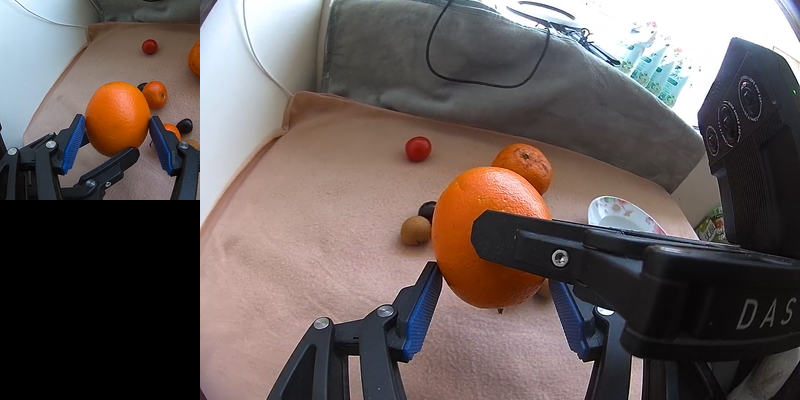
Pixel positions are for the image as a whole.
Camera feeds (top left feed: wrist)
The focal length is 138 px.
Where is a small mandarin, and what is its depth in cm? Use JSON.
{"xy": [154, 94], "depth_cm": 18.2}
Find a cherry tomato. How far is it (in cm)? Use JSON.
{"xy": [149, 46], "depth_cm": 26.4}
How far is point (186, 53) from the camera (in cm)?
23.4
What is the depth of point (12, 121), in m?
0.294
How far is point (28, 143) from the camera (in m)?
0.294
